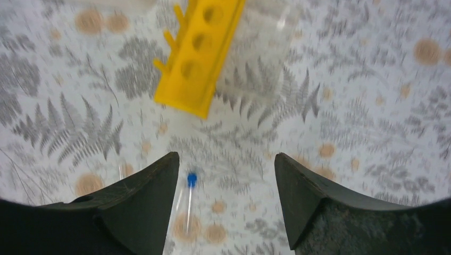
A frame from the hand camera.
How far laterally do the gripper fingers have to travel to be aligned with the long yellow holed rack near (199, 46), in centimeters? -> left: 2.9 cm
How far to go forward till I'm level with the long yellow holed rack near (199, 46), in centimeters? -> 14.0 cm
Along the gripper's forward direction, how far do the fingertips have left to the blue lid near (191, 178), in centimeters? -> 6.9 cm
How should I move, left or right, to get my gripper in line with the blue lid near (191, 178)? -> left
